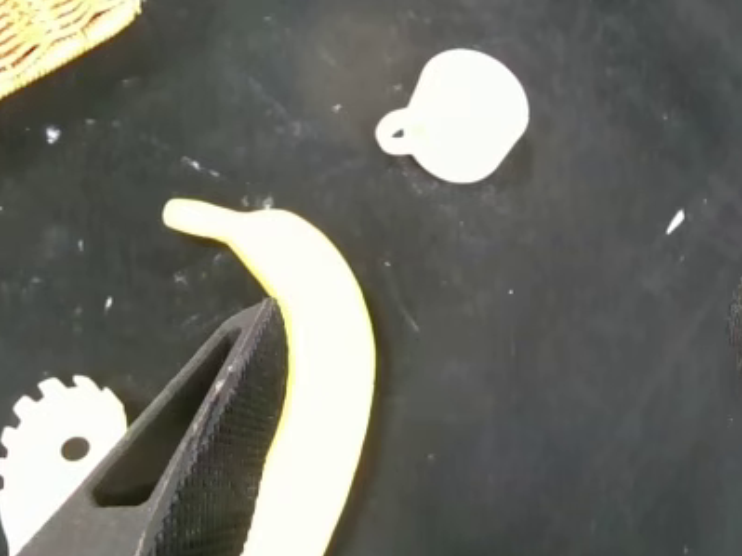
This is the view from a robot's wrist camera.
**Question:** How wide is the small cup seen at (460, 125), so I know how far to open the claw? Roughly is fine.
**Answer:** around 0.05 metres

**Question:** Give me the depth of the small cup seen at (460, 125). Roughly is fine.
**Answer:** around 0.28 metres

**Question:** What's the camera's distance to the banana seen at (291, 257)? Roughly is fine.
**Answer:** around 0.24 metres

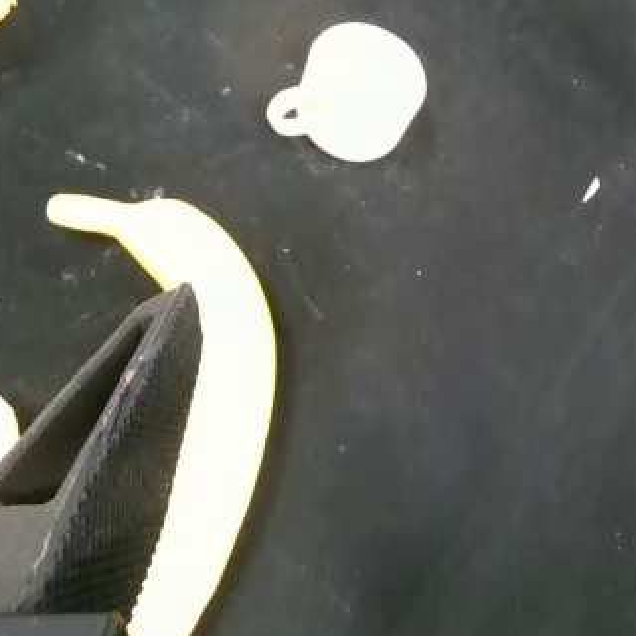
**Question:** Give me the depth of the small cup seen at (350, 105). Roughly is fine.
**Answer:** around 0.28 metres

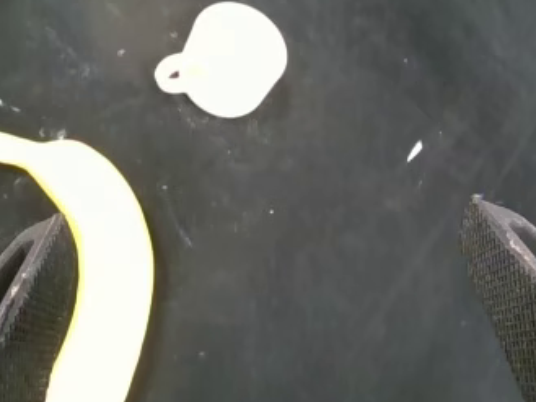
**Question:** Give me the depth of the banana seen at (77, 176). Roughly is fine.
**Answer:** around 0.25 metres

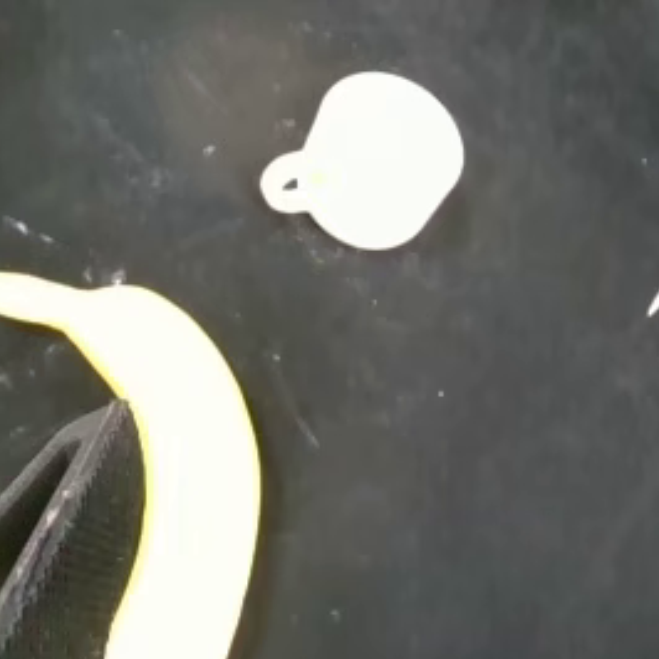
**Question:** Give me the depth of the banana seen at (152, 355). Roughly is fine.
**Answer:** around 0.25 metres

